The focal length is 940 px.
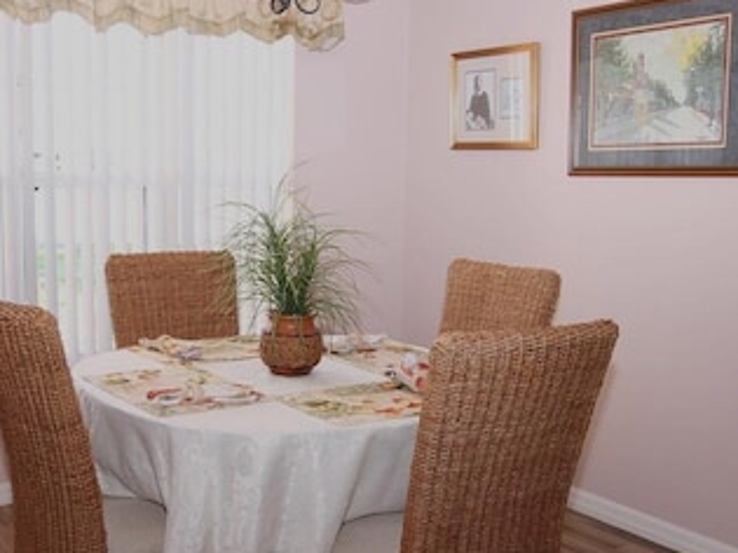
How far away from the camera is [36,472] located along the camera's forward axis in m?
2.06

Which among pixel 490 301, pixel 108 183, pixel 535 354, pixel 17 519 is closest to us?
pixel 535 354

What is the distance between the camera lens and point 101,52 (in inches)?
147

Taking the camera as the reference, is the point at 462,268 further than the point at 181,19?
No

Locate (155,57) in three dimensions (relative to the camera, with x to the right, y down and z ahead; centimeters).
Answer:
(-90, -92, 389)

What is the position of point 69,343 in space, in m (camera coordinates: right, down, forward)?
(-1.24, 0.28, 3.80)

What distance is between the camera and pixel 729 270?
329 cm

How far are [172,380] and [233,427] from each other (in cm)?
48

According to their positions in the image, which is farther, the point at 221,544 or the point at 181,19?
the point at 181,19

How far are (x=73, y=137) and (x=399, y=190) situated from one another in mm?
1659

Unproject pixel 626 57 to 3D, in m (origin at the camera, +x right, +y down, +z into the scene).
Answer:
(0.94, -0.81, 3.56)

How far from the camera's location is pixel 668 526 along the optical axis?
352cm

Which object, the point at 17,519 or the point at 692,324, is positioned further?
the point at 692,324

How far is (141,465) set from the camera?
2.20 metres

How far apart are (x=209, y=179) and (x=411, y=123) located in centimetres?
110

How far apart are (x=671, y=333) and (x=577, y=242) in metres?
0.54

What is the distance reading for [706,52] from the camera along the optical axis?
10.8 feet

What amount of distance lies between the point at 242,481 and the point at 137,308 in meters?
1.39

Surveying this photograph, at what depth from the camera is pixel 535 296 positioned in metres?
2.91

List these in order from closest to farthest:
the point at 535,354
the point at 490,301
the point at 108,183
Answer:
the point at 535,354 → the point at 490,301 → the point at 108,183

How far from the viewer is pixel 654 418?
3568mm

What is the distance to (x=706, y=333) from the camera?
3371 millimetres

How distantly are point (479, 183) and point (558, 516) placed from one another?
7.89ft
